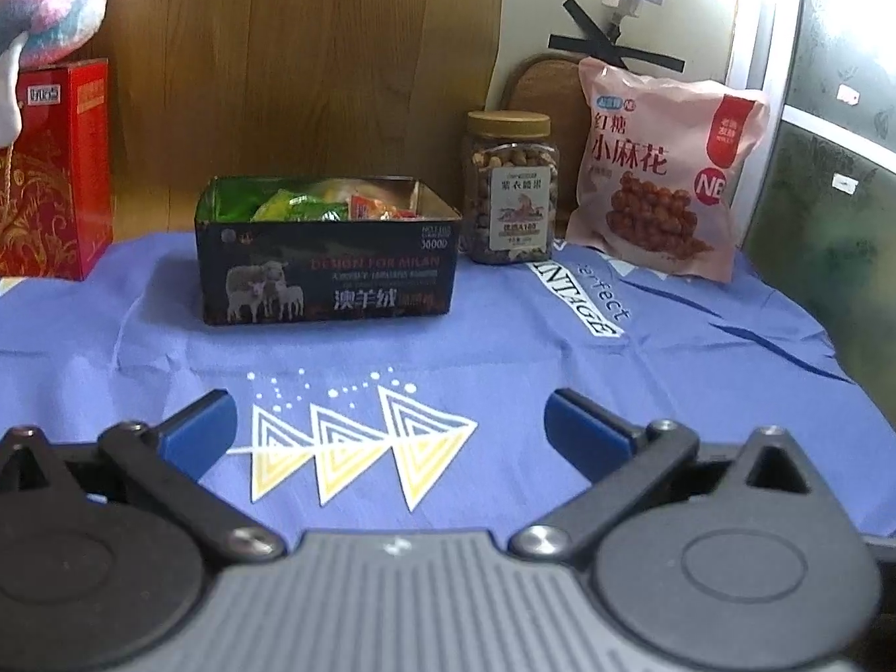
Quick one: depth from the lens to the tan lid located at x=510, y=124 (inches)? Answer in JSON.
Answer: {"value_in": 17.9}
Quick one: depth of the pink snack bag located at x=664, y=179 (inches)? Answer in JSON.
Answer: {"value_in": 18.5}
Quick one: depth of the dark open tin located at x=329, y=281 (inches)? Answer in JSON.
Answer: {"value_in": 14.2}
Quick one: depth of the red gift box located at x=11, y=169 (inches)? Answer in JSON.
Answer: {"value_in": 12.6}
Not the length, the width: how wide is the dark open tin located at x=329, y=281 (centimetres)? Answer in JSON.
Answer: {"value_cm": 19.4}
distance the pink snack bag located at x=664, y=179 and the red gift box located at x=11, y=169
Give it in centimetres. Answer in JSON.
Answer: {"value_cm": 64.0}
